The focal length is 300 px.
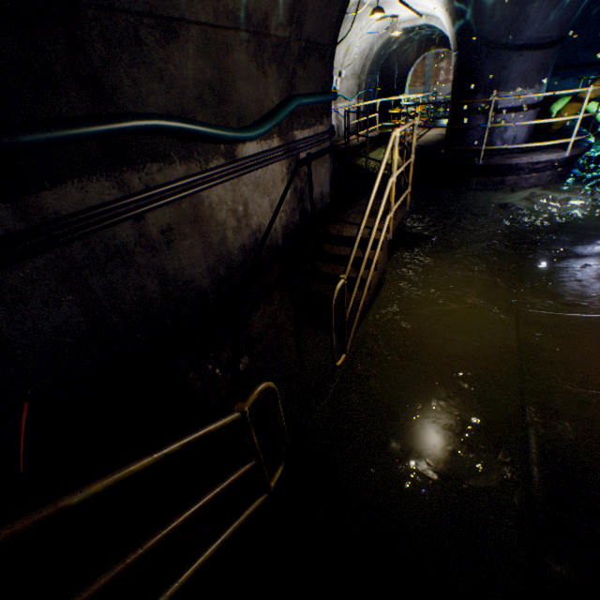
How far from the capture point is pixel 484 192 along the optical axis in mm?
7637

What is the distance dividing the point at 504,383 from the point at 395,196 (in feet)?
12.0

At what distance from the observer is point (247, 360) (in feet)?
10.9

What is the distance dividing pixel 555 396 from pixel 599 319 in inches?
55.7

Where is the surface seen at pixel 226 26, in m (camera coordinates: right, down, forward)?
(-0.66, -2.43, 2.67)

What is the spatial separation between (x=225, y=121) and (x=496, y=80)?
7.89 metres

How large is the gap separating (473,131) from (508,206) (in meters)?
3.04

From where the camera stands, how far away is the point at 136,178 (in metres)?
2.34

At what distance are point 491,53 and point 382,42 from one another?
349 inches

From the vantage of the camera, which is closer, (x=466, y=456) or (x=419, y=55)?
(x=466, y=456)

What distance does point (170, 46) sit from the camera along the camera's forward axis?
230 centimetres

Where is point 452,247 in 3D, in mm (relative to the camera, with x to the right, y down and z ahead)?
(2906, -993, 5723)

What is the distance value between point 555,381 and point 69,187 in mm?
4364

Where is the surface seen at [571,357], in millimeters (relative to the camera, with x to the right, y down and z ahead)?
(2804, 596, 3100)

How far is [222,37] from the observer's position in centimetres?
268

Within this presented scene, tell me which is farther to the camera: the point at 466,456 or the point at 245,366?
the point at 245,366

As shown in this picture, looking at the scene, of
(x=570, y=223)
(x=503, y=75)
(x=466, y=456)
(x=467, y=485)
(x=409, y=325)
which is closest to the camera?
(x=467, y=485)

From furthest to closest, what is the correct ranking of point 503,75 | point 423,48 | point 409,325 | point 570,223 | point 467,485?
point 423,48
point 503,75
point 570,223
point 409,325
point 467,485

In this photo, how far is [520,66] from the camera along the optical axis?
7.06 m

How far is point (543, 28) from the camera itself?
6613mm

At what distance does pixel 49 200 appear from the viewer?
1.88 m

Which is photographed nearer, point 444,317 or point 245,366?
point 245,366

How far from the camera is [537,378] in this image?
2961 millimetres
